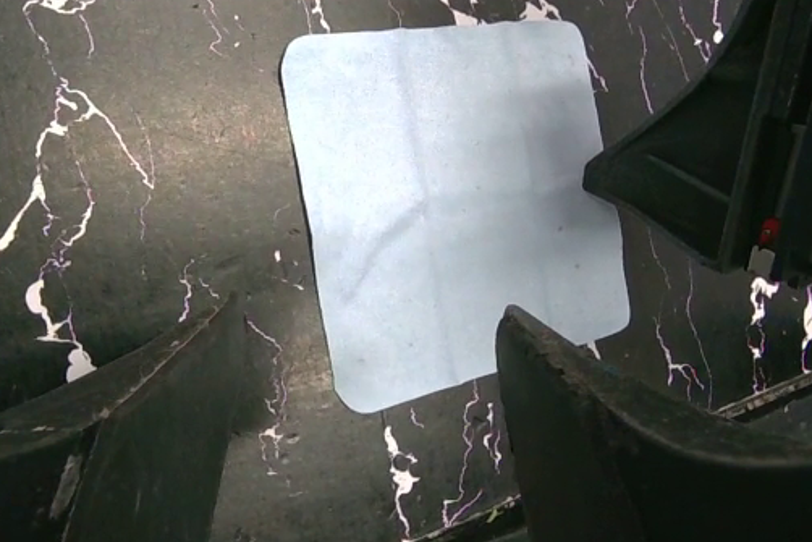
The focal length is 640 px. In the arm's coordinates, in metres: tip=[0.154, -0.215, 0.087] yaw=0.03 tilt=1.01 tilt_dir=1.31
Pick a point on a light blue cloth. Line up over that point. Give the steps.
Light blue cloth: pixel (445, 141)
Spot straight below the gripper: (280, 307)
Gap right in the picture ≈ 0.064 m
Gap up in the picture ≈ 0.063 m
Picture right, in the arm's axes = (cos(yaw), sin(yaw)) = (cos(0.03), sin(0.03)) = (1.000, 0.030)
Picture up, in the arm's axes = (-sin(yaw), cos(yaw)) = (-0.030, 1.000)
Move = gap right × picture right + gap up × picture up = 0.064 × (1.000, 0.030) + 0.063 × (-0.030, 1.000) = (0.062, 0.065) m
New position = tip + move = (0.154, -0.215) + (0.062, 0.065) = (0.216, -0.150) m
Distance to move = √(0.062² + 0.065²) = 0.090 m
Lined up to begin with (within 0.02 m)? 0.090 ≥ 0.02, so no
